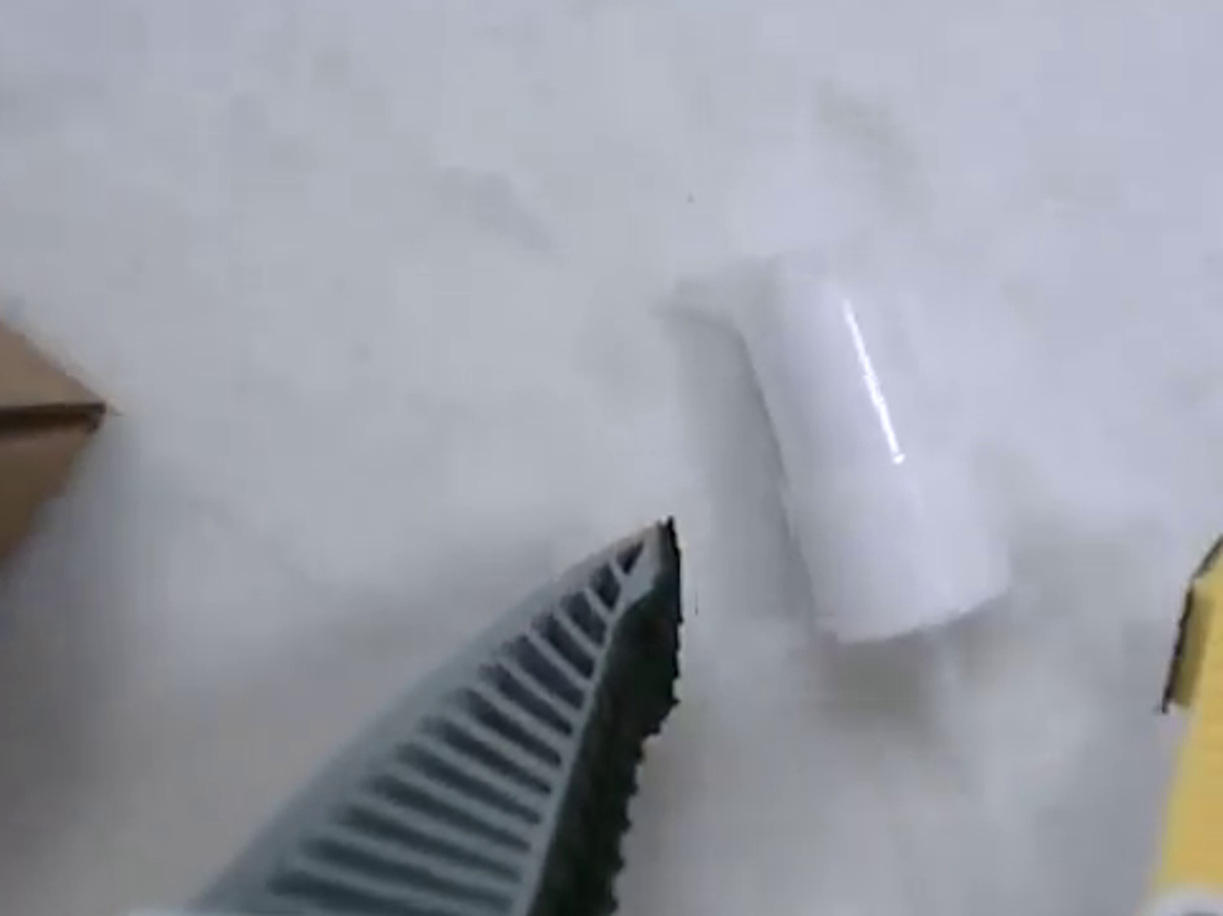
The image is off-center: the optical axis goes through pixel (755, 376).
camera frame is x forward, y left, z up. where is the small white tube, in centimeters? (14.3, -1.7, -2.1)
